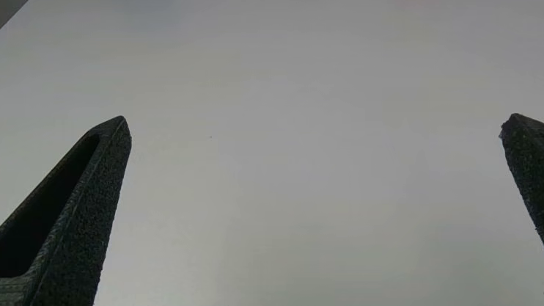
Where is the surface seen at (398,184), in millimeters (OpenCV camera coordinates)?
(75, 18, 277)

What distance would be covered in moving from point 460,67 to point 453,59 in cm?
1.3

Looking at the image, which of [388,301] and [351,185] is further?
[351,185]

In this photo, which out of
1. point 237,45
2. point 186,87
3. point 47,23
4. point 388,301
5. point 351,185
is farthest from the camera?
point 47,23

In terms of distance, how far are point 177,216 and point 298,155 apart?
0.084 meters

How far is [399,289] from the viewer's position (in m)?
0.227

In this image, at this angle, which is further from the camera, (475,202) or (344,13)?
(344,13)

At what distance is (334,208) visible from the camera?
0.266 m

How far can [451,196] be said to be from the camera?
268 mm

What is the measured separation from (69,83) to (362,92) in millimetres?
227

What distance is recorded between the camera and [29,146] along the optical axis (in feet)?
1.041

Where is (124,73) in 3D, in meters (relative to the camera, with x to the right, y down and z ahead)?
(-0.118, -0.063, 0.379)

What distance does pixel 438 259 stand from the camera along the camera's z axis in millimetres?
238

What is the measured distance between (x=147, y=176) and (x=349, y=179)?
0.401 ft

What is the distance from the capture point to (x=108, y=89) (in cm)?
36.4

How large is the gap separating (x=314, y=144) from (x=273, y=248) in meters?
0.085

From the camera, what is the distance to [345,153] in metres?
0.298

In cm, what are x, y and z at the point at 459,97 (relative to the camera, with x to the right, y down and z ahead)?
(13.6, -4.0, 33.8)

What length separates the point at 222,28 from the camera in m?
0.431

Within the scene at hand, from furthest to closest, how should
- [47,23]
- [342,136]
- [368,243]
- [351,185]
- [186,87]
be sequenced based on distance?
[47,23] > [186,87] > [342,136] > [351,185] > [368,243]

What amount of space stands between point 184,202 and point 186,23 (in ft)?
0.739

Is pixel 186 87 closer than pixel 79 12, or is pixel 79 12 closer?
pixel 186 87

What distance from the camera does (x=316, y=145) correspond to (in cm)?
30.5
